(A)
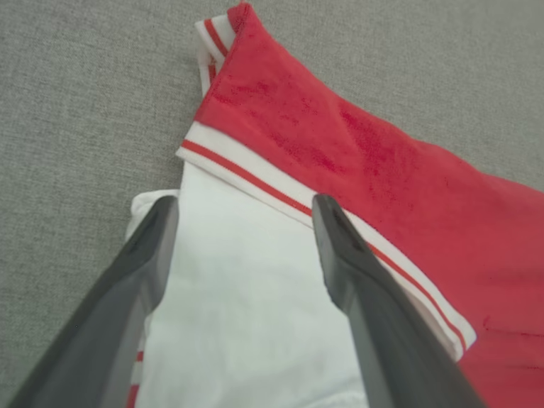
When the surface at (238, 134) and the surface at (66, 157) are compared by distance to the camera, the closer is the surface at (66, 157).
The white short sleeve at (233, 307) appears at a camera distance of 14.6 cm.
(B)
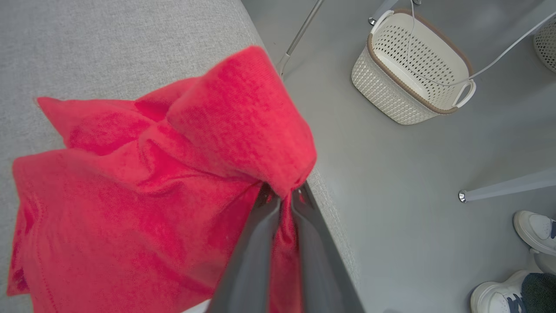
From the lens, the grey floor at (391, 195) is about 67.7 cm away.
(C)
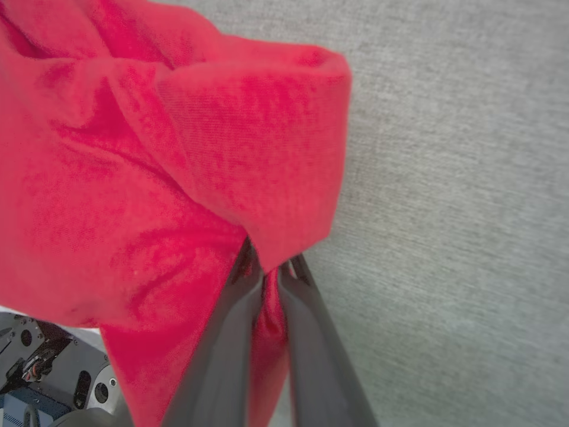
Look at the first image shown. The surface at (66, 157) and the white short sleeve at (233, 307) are 9.4 cm apart.
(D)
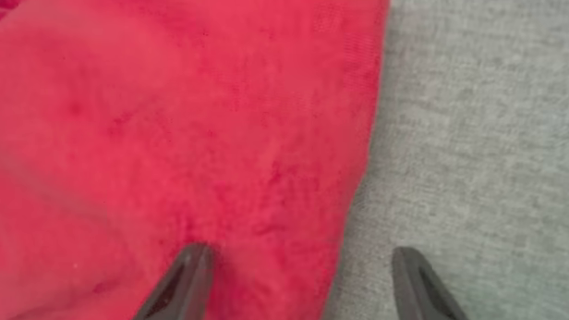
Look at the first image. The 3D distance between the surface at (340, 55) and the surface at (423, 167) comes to 8.1 cm.
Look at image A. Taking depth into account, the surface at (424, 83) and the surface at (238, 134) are 14.5 cm apart.
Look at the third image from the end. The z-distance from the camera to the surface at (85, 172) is 15.2 cm.
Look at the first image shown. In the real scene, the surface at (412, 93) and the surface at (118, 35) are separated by 17.8 cm, point to point.
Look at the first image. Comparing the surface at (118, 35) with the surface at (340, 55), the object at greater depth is the surface at (340, 55).
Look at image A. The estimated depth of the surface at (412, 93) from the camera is 22.4 cm.
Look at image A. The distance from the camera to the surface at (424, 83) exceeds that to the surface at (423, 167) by 3.4 cm.
